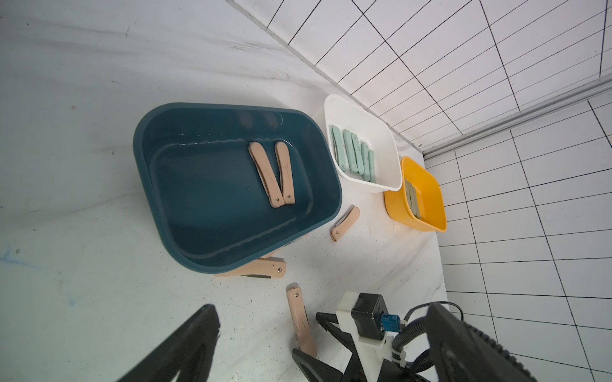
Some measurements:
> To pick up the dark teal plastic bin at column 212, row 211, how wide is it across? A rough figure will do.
Approx. 0.16 m.
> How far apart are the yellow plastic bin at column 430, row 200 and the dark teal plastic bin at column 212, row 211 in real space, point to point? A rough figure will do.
Approx. 0.64 m.
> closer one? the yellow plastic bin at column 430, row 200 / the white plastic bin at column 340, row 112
The white plastic bin.
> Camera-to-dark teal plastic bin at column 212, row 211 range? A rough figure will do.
Approx. 0.27 m.
